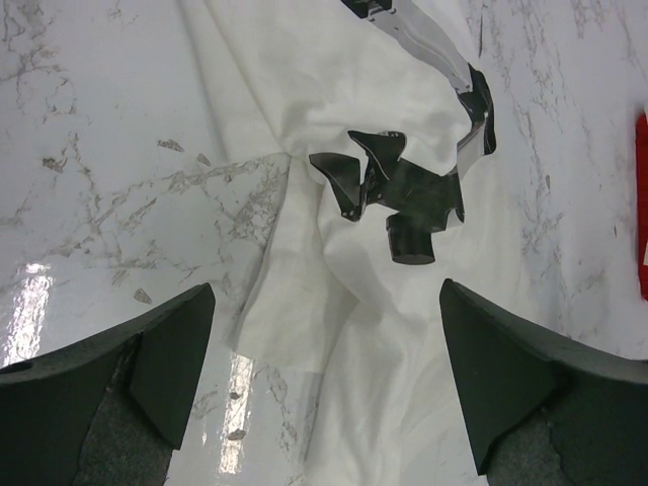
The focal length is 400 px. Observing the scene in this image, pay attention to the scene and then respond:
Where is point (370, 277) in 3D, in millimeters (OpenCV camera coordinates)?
(28, 24, 281)

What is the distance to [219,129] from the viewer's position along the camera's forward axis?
25.3 cm

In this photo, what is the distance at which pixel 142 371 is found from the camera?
93 millimetres

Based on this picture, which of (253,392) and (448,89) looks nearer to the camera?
(253,392)

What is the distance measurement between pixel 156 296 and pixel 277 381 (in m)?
0.095

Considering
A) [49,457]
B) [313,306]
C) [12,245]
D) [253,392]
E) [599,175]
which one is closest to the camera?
[49,457]

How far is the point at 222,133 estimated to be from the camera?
0.833 ft

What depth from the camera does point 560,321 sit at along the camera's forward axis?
1.304 feet

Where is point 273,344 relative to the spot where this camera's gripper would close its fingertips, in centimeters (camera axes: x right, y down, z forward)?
(-3.5, 4.7, 11.1)

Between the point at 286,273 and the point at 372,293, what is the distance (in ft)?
0.200

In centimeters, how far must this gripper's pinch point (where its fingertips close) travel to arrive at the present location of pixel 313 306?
12.9

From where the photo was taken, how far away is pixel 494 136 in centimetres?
35.8

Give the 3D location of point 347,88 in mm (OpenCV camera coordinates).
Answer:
(13, -111, 281)

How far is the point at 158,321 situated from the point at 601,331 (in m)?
0.479

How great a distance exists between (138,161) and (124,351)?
0.175 m

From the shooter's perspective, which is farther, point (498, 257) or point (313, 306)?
point (498, 257)

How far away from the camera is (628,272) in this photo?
1.508 feet

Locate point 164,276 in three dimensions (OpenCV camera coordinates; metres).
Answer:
(-0.097, 0.019, 0.233)

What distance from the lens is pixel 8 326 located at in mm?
198

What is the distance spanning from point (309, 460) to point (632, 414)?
0.823 feet

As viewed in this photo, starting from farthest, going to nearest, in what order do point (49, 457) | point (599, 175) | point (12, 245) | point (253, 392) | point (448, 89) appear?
point (599, 175) > point (448, 89) > point (253, 392) > point (12, 245) > point (49, 457)

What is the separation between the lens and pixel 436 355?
1.048 ft

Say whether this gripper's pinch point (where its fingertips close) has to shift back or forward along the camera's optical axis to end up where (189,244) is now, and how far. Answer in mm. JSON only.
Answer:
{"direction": "forward", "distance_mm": 92}

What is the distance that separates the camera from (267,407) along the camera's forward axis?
10.10 inches

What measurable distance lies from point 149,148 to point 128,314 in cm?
9.7

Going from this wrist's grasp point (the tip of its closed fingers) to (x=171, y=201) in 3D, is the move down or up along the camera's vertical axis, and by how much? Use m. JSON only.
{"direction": "up", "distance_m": 0.044}
